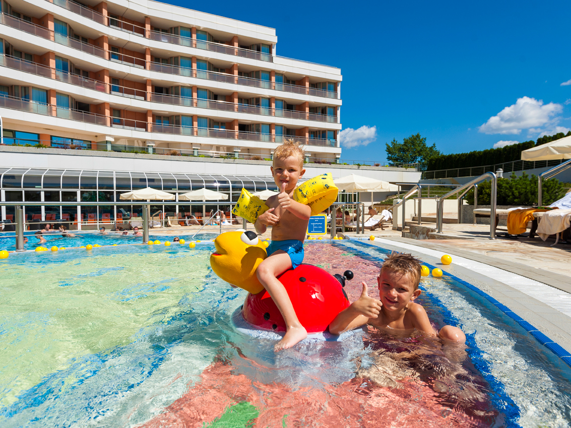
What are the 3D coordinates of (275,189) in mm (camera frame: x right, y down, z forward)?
(-722, -1749, 24927)

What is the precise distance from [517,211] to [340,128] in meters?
33.6

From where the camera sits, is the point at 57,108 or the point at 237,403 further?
the point at 57,108

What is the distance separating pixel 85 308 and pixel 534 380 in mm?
4063

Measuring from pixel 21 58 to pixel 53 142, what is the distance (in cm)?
802

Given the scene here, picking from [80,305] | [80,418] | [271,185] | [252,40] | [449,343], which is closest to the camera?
[80,418]

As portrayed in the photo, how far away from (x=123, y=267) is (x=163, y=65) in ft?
99.4

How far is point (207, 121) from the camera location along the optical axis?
112ft

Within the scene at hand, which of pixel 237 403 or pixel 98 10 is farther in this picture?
pixel 98 10

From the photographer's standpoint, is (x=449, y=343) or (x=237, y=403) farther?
(x=449, y=343)

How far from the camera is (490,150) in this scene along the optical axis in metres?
39.5

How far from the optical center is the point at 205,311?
374 centimetres

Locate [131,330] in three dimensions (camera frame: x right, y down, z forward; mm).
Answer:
(-1410, 1066, 3203)

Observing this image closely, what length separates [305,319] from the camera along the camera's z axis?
8.81 ft

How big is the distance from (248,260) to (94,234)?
1355 cm

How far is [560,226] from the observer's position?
268 inches

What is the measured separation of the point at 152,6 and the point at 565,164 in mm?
33796

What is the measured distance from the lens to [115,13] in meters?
30.2

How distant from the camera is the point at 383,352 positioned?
258cm

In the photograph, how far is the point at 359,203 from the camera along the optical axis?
10.5 metres

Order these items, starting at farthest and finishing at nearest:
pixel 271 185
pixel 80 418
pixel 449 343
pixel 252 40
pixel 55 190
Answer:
1. pixel 252 40
2. pixel 271 185
3. pixel 55 190
4. pixel 449 343
5. pixel 80 418

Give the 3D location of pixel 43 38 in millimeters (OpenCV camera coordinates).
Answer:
(-17242, -12521, 24731)

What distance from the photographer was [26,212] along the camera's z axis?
17608 millimetres
